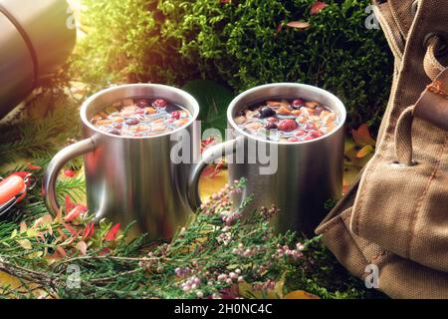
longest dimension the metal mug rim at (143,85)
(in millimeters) Physically, the metal mug rim at (143,85) is about 82 mm in length.
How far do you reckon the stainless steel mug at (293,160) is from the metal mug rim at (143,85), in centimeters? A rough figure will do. The distance of the stainless steel mug at (293,160) from the metal mug rim at (143,85) is about 13 cm.
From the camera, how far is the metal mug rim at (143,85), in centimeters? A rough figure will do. From where the picture was taken, the metal mug rim at (143,85) is about 90 cm away.
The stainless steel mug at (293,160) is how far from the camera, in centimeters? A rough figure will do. The z-distance from the camera to the stainless steel mug at (293,160) is 84 cm.
